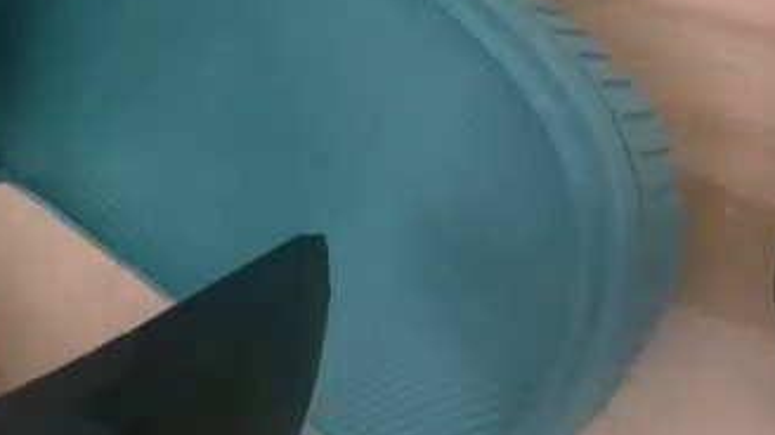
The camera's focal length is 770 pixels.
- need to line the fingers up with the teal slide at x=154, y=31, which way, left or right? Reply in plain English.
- From what I can see, left.
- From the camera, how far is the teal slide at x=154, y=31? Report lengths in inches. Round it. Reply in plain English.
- The depth is 6 inches.
